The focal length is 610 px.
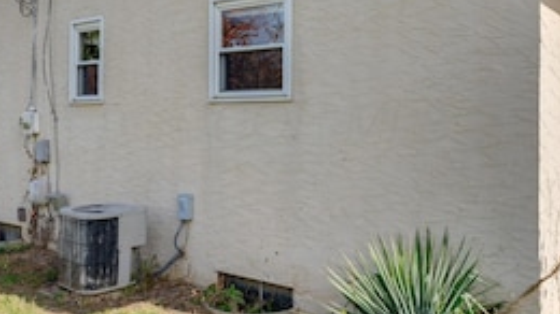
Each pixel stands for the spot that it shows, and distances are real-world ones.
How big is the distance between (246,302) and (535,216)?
2809 millimetres

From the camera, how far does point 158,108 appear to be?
6.49 meters

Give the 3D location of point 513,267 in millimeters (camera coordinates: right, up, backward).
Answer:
(1628, -759, -4198)

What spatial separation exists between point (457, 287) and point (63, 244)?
3958mm

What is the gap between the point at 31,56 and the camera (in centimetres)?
817

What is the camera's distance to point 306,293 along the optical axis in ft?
17.5

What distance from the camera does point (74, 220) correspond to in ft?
20.1

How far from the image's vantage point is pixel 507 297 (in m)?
4.21

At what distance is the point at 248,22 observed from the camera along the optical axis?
5.69 metres

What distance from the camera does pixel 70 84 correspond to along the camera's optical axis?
300 inches

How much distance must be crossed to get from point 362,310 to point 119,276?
295 centimetres

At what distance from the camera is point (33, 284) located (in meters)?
6.63

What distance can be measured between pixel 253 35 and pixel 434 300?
2.94m

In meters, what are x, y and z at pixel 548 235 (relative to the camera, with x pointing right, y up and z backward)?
(1.94, -0.56, -4.34)

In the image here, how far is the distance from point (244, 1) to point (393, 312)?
3120 millimetres

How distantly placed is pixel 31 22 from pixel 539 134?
6670 mm

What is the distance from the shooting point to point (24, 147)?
8.29 m

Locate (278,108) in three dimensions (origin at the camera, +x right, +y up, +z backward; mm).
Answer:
(4, 441, -5393)
